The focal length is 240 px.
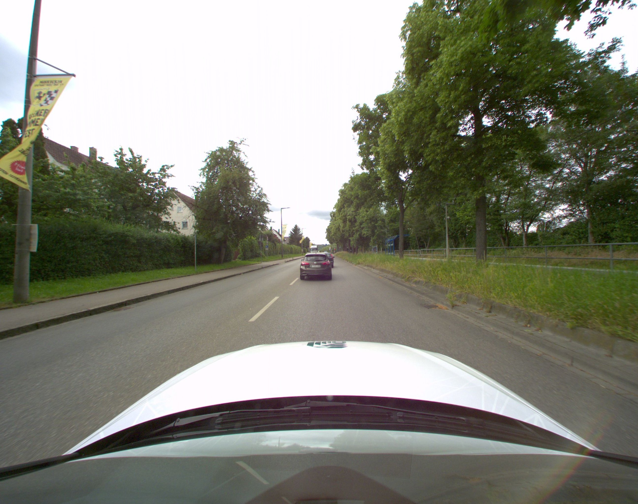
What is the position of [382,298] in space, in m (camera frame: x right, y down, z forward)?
(1.92, 1.54, 7.79)

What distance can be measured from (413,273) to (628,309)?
7.37m

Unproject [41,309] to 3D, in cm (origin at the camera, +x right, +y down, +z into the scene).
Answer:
(-807, 166, 684)

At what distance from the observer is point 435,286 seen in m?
8.34

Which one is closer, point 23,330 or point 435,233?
point 23,330

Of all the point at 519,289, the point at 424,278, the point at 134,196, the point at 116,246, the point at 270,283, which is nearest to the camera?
the point at 519,289

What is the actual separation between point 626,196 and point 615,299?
73.1 ft

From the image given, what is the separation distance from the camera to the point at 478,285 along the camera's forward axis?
20.2 feet

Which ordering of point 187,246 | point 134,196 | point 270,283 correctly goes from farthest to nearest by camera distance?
point 187,246, point 134,196, point 270,283

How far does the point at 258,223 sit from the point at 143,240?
42.7ft

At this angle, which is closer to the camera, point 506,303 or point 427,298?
point 506,303

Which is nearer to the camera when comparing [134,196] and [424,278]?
[424,278]

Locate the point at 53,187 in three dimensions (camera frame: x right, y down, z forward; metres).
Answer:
(-13.00, -3.00, 11.48)

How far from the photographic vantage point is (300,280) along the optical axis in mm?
12868

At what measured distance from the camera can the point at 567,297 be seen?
4.02 meters

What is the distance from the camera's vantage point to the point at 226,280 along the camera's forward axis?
48.8 ft

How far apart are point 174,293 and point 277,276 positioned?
638 centimetres

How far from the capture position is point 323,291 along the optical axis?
30.8ft

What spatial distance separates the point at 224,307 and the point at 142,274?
34.2 ft

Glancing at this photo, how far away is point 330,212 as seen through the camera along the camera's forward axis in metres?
66.4

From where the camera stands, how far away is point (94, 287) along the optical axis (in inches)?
390

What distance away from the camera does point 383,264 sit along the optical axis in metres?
16.2

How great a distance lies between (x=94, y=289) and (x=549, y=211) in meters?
32.3
